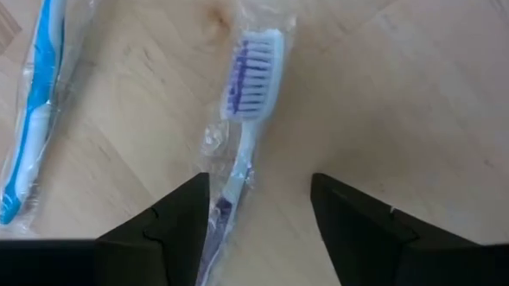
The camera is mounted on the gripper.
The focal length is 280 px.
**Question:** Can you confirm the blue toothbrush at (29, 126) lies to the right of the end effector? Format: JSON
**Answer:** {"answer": false}

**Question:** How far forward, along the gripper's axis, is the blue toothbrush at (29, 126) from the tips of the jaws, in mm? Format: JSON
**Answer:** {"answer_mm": 6}

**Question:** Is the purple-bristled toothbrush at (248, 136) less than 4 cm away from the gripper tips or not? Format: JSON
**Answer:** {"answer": true}

